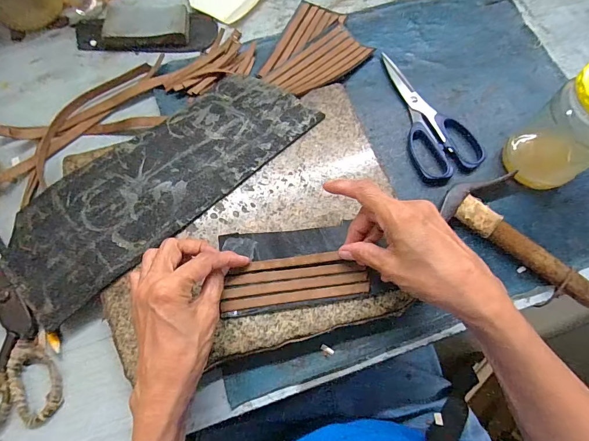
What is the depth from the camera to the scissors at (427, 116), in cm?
43.5
